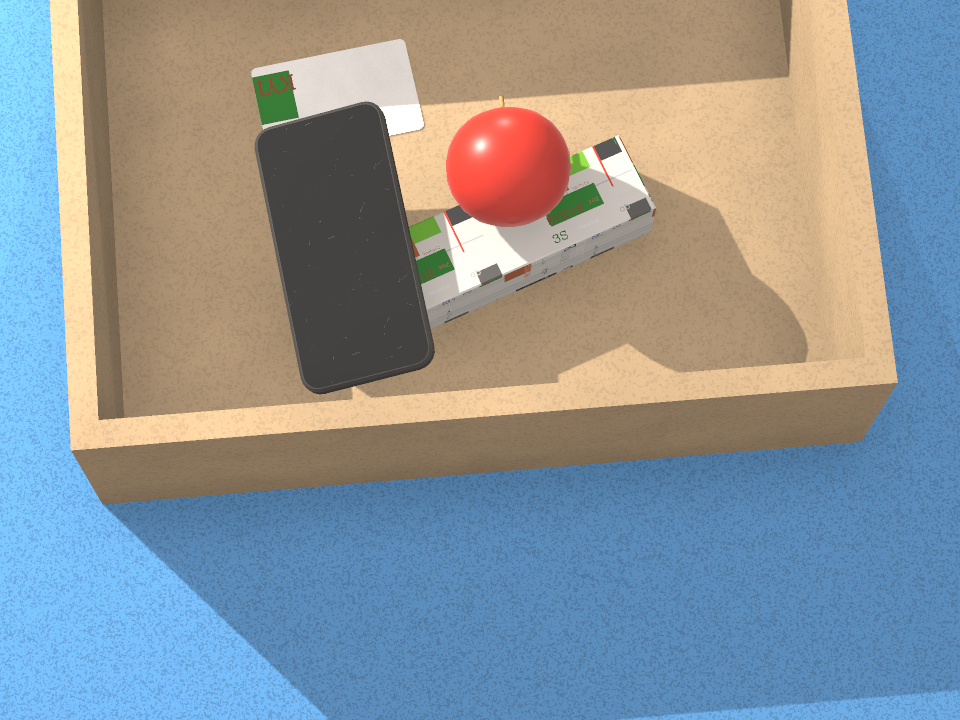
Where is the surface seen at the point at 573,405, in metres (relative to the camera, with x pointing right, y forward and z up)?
(0.045, 1.274, -0.022)

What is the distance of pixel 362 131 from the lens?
1370 millimetres

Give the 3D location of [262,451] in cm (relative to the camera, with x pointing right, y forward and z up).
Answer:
(-10.7, 130.1, -4.5)

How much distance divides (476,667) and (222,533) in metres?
0.150

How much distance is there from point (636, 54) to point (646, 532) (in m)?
0.267

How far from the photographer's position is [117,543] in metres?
1.376

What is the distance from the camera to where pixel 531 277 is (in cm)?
139.9

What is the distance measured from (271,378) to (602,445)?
182 mm

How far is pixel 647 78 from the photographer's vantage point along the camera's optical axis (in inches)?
56.90

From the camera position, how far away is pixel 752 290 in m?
1.413

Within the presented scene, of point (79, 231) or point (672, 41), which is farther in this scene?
point (672, 41)

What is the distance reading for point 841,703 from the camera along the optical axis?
1357 mm

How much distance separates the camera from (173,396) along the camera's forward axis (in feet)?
4.574

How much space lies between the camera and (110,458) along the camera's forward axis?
4.224 ft

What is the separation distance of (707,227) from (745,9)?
12.9cm

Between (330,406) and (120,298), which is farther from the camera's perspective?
(120,298)

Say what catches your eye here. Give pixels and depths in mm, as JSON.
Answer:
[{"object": "card", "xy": [341, 86], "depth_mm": 1441}]

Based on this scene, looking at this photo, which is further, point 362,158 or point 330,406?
point 362,158
